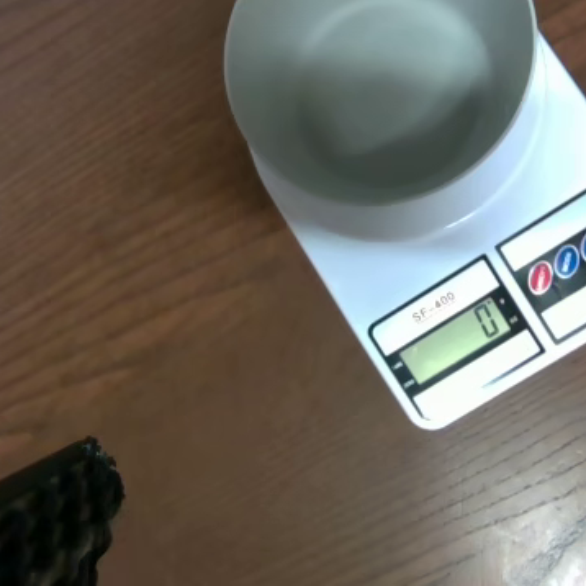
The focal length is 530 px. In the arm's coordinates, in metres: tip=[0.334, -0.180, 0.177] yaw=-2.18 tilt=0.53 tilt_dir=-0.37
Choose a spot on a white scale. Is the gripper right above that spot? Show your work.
White scale: pixel (475, 300)
Spot straight below the gripper: (412, 382)
Offset right in the image ≈ 0.030 m
Offset up in the image ≈ 0.041 m
Image right, in the arm's axes = (cos(yaw), sin(yaw)) = (cos(-2.18), sin(-2.18)) = (-0.572, -0.820)
Image up, in the arm's axes = (-sin(yaw), cos(yaw)) = (0.820, -0.572)
Move = offset right × image right + offset up × image up = 0.030 × (-0.572, -0.820) + 0.041 × (0.820, -0.572) = (0.016, -0.048) m
New position = tip + move = (0.334, -0.180) + (0.016, -0.048) = (0.350, -0.228) m
Distance to move = √(0.016² + (-0.048)²) = 0.051 m
Lined up (within 0.02 m)? 0.051 ≥ 0.02, so no
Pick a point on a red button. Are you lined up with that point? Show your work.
Red button: pixel (540, 275)
Spot straight below the gripper: (412, 382)
Offset right in the image ≈ 0.061 m
Offset up in the image ≈ 0.052 m
Image right, in the arm's axes = (cos(yaw), sin(yaw)) = (cos(-2.18), sin(-2.18)) = (-0.572, -0.820)
Image up, in the arm's axes = (-sin(yaw), cos(yaw)) = (0.820, -0.572)
Move = offset right × image right + offset up × image up = 0.061 × (-0.572, -0.820) + 0.052 × (0.820, -0.572) = (0.008, -0.080) m
New position = tip + move = (0.334, -0.180) + (0.008, -0.080) = (0.342, -0.260) m
Distance to move = √(0.008² + (-0.080)²) = 0.080 m
Lined up (within 0.02 m)? 0.080 ≥ 0.02, so no
